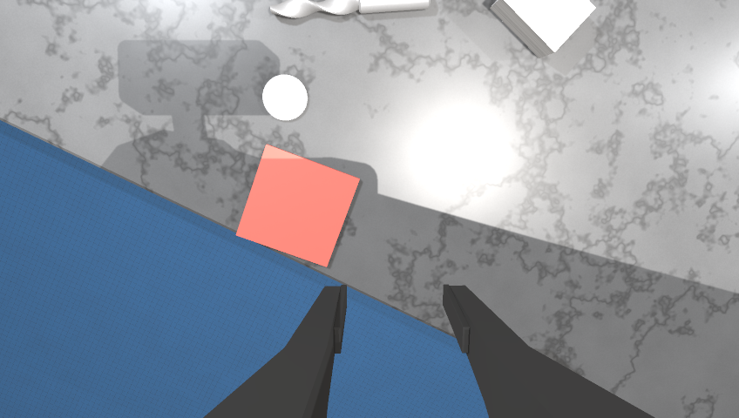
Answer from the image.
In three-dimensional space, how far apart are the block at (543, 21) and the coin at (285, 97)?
approx. 0.141 meters
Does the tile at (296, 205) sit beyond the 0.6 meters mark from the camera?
no
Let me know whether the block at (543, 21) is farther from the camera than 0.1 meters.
yes
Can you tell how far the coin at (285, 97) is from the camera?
approx. 0.242 meters
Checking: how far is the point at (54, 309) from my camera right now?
approx. 1.001 meters
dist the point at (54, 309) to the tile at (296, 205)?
approx. 1.039 meters
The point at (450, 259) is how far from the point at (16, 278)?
approx. 1.119 meters
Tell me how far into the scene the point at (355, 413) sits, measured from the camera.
approx. 1.070 meters
